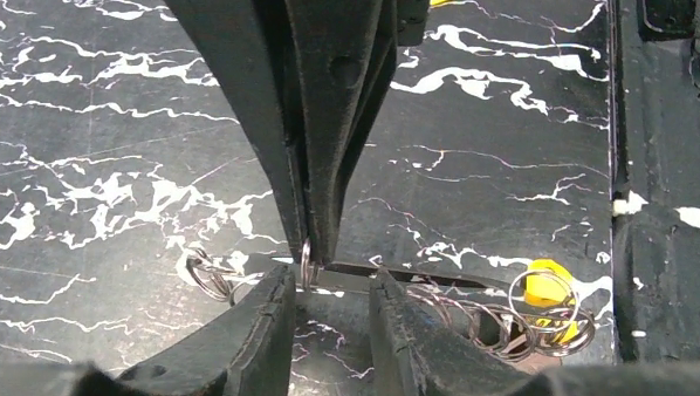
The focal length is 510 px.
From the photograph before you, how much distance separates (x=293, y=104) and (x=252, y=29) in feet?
0.086

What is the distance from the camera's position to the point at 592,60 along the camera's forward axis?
0.322 meters

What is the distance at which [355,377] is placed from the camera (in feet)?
0.745

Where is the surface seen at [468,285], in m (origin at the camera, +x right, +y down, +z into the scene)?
(0.058, 0.042, 0.246)

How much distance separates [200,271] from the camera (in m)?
0.260

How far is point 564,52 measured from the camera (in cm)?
32.8

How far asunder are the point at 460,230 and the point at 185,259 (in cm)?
14.5

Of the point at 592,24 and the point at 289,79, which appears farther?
the point at 592,24

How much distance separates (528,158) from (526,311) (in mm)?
91

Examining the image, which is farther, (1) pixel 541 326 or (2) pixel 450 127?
(2) pixel 450 127

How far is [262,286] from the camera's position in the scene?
0.403ft

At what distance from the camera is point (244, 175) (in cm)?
29.2

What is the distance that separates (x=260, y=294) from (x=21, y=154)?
276mm

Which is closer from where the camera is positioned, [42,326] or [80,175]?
[42,326]

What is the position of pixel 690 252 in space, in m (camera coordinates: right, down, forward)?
(0.169, 0.027, 0.252)

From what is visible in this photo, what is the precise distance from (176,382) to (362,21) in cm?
7.9

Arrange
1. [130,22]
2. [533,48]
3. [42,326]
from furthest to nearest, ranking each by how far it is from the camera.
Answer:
[130,22], [533,48], [42,326]

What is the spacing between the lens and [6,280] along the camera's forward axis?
0.868 feet

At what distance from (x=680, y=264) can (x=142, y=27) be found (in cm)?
37.2

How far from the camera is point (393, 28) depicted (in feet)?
0.495

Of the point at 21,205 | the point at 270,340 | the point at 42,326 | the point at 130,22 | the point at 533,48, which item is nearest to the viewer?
the point at 270,340

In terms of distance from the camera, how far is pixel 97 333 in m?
0.245

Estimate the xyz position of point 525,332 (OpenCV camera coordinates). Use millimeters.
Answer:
(80, 61, 230)
